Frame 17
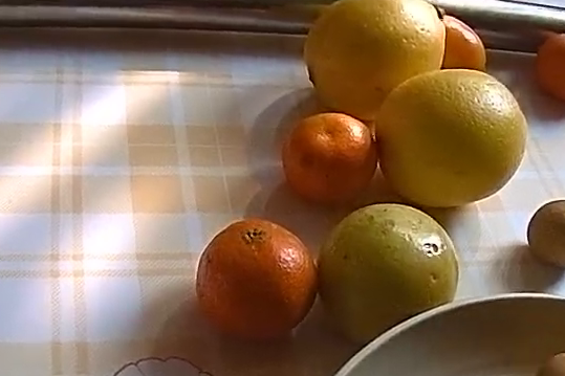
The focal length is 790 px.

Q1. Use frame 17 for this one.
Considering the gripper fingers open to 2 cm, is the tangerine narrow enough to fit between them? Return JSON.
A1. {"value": false}

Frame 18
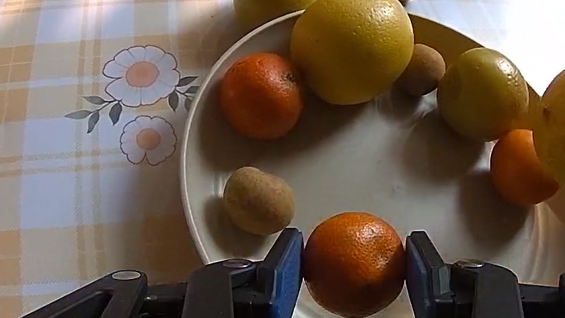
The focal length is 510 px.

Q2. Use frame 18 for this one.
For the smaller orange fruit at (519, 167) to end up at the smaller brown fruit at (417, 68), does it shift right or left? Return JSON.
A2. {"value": "left"}

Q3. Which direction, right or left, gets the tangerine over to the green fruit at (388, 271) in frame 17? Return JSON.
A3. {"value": "right"}

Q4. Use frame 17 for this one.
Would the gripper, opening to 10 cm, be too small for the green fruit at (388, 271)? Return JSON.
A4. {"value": false}

